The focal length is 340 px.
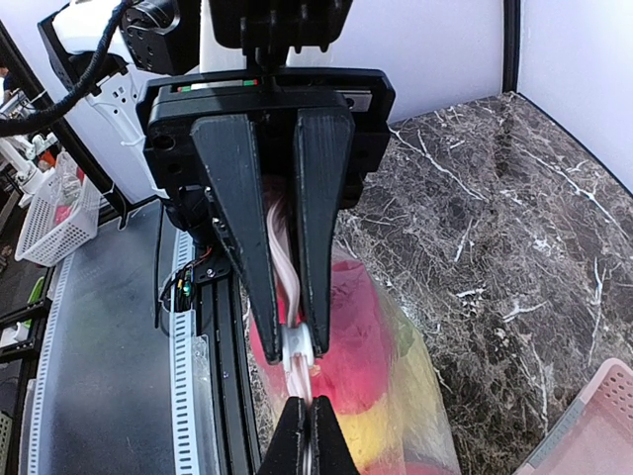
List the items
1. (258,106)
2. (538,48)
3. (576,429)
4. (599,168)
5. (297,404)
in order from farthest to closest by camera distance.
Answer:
(538,48), (599,168), (576,429), (258,106), (297,404)

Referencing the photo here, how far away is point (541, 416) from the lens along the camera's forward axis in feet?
0.949

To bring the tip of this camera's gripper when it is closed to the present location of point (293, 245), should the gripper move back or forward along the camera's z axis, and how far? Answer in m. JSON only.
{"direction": "forward", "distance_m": 0.020}

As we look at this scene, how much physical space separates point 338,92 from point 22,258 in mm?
889

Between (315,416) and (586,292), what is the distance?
1.549 feet

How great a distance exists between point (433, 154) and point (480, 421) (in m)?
0.461

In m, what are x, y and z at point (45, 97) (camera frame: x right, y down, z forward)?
(-0.528, -0.285, 0.503)

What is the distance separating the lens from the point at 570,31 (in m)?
0.428

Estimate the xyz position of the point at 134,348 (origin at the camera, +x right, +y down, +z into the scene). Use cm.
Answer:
(-29.0, 18.5, 49.9)

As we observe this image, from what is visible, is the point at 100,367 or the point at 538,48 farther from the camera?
the point at 538,48

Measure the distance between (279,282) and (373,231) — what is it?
434mm

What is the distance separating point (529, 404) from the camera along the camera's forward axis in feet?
0.995

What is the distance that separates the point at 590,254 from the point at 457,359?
10.60 inches

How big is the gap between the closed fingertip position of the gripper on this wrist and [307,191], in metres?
0.067

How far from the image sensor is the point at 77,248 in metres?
0.728

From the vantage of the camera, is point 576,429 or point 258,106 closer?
point 258,106

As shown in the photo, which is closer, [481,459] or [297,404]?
[297,404]

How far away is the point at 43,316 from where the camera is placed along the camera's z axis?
2.025 ft

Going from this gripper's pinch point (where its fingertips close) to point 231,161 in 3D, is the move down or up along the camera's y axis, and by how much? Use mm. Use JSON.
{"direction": "up", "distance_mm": 76}

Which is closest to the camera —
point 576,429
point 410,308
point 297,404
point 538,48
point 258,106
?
point 297,404

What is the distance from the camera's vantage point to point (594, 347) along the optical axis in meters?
0.308

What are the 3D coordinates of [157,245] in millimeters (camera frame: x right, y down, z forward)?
(-300, 15, 637)

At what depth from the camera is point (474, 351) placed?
1.200ft

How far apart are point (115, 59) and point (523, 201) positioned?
24.98 inches

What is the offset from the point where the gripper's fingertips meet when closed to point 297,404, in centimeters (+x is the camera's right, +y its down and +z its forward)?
(-0.3, -0.7, -0.9)

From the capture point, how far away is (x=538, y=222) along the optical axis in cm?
44.4

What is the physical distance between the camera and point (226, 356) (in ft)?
1.478
